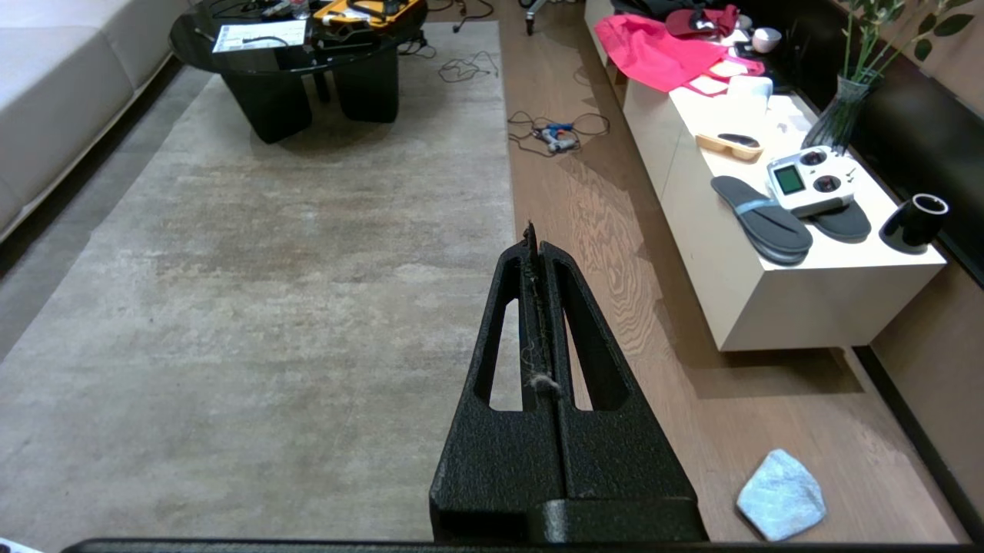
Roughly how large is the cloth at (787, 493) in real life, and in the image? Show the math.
Real span ≈ 16.8 cm
Opposite edges: (753, 528), (809, 472)
Span in pixels = √((809 - 753)² + (528 - 472)²) = 79 px
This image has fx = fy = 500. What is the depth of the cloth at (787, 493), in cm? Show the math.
Depth = focal length · real span / span in pixels = 500 · 16.8 / 79 = 106.3 cm
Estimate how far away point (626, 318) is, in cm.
139.7
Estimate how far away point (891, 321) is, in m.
1.185
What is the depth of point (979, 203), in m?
0.971
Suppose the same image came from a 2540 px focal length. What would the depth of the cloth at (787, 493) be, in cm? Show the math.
Depth = focal length · real span / span in pixels = 2540 · 16.8 / 79 = 540.2 cm
